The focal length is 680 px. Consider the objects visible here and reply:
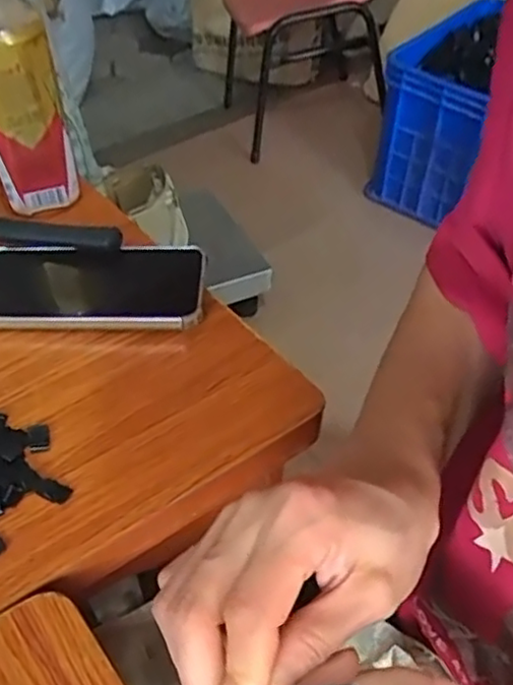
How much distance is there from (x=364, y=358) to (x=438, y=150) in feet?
1.663

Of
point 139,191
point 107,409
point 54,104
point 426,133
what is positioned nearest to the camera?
point 107,409

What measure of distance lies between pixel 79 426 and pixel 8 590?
0.379ft

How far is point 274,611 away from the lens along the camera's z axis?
20.7cm

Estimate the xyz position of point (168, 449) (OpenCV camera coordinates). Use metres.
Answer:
(-0.054, 0.066, 0.410)

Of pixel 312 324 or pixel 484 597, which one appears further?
pixel 312 324

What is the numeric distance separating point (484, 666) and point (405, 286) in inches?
62.63

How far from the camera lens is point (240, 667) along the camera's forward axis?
7.99 inches

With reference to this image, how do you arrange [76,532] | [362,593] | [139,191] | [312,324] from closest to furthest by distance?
[362,593] < [76,532] < [139,191] < [312,324]

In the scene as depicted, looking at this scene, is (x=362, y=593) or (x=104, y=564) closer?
(x=362, y=593)

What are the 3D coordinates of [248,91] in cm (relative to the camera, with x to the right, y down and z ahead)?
(-2.8, -64.6, 189.5)

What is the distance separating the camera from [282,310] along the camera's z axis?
1611mm

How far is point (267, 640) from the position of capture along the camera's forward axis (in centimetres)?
20.5

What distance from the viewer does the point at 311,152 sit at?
171.0 centimetres

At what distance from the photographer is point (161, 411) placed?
1.420 feet

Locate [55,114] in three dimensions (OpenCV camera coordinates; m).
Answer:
(-0.151, -0.168, 0.522)

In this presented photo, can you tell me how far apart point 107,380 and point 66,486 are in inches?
3.34

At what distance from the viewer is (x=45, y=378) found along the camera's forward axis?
45.1 centimetres

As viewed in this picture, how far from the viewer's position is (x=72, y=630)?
324 millimetres

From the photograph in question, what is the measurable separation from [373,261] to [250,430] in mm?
1384

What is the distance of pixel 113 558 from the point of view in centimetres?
37.1

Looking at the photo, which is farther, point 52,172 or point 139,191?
point 139,191
